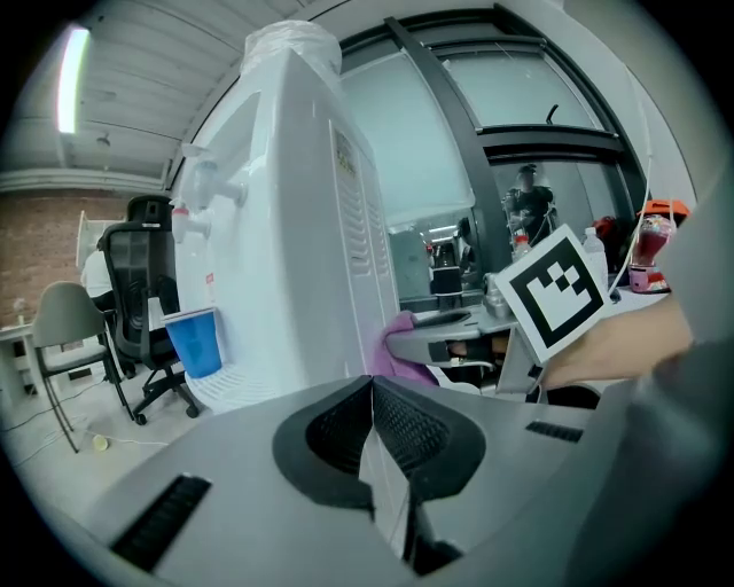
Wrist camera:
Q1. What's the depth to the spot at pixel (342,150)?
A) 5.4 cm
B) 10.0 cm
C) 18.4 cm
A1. C

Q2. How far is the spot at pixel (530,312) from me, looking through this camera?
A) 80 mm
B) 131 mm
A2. A

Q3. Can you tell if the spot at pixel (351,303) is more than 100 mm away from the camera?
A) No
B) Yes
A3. B

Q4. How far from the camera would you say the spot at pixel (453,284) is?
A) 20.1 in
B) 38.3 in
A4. A

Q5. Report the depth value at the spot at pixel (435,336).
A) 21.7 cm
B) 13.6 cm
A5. B

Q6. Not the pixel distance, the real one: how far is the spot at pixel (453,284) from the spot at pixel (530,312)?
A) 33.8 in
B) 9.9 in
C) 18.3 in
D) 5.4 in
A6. C

